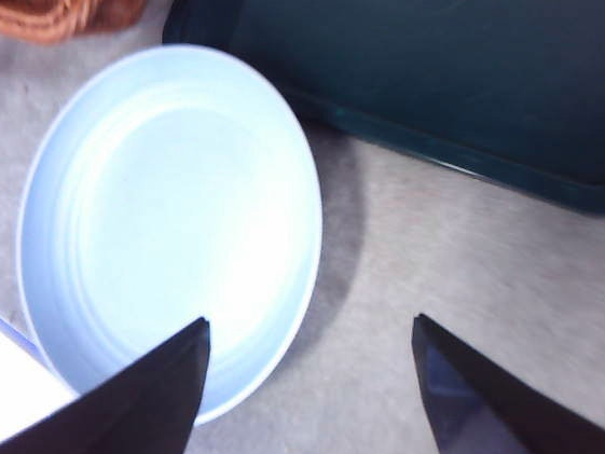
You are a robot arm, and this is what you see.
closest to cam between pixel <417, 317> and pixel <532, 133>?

pixel <417, 317>

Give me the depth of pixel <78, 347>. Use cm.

around 25.3 centimetres

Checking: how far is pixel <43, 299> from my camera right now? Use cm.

around 25.7 centimetres

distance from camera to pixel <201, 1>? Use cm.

around 28.3 centimetres

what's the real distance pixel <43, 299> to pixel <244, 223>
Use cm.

around 11.0 centimetres

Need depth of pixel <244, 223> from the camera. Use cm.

around 26.2 centimetres

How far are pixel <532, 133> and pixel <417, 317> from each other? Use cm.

around 12.5 centimetres

